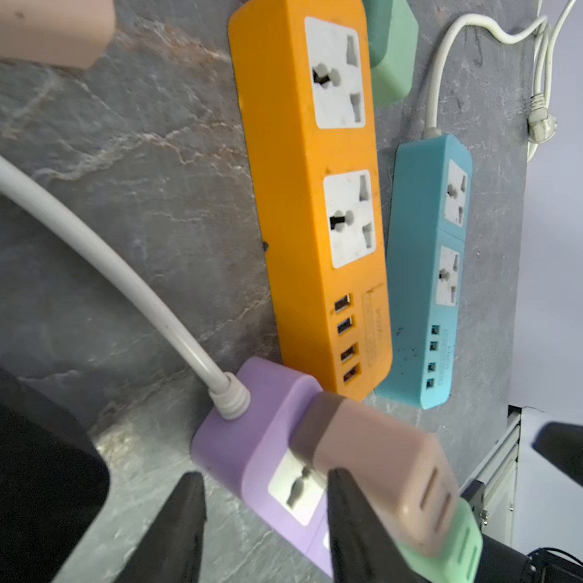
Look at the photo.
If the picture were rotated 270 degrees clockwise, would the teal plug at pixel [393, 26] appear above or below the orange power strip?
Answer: above
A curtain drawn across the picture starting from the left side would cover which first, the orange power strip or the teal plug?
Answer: the orange power strip
